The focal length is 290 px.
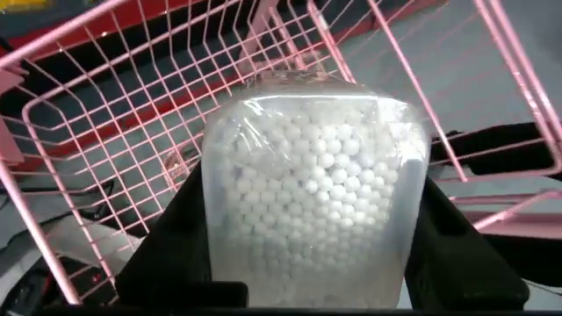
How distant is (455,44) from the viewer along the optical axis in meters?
1.19

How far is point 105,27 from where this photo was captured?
51.1 centimetres

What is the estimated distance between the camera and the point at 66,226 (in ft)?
2.27

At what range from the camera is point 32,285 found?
26.92 inches

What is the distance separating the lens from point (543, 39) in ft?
4.06

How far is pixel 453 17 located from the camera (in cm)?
118.0

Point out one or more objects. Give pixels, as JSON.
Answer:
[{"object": "jar", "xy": [316, 167]}]

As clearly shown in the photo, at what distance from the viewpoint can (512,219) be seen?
0.929ft

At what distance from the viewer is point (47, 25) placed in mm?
485
